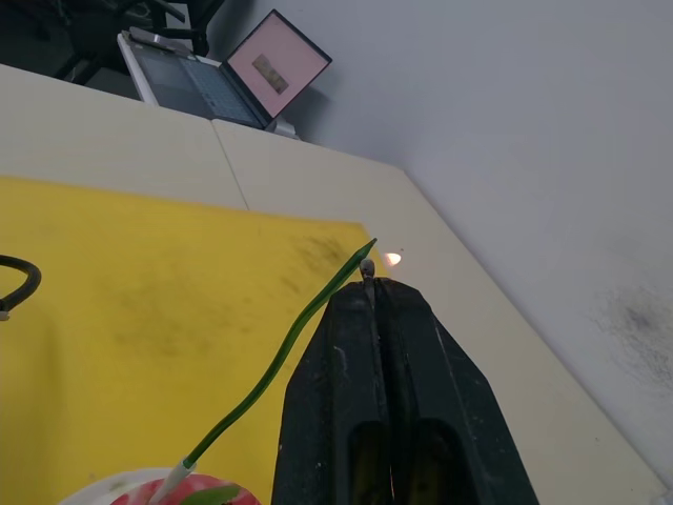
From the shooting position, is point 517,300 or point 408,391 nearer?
point 408,391

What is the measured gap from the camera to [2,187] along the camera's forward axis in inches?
11.37

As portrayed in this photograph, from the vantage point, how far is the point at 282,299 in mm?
353

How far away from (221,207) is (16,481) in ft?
0.880

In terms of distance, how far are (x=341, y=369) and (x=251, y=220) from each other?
361 mm

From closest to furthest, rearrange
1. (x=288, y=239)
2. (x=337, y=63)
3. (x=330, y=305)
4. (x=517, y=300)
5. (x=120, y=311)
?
(x=330, y=305) < (x=120, y=311) < (x=288, y=239) < (x=517, y=300) < (x=337, y=63)

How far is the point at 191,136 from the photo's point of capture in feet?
1.631

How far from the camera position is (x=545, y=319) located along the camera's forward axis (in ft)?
1.941

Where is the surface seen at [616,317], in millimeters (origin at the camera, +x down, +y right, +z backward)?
(87, 366, -526)

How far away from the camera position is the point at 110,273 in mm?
284

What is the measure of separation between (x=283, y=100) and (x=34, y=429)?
0.855m

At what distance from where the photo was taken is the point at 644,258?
0.506m

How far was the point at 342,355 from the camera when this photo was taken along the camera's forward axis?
67mm

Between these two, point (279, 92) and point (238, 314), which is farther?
point (279, 92)

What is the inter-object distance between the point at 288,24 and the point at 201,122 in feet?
2.007

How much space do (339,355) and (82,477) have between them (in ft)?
0.639

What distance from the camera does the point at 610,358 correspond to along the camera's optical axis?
52.8 cm

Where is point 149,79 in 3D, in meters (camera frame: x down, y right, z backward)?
(-0.360, -0.392, -0.852)

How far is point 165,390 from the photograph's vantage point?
0.799 ft

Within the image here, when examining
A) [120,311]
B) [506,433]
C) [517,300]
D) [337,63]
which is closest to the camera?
[506,433]

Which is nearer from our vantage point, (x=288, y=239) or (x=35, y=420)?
(x=35, y=420)

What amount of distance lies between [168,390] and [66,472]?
0.209ft

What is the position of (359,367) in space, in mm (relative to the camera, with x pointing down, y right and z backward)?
(19, 4, -65)
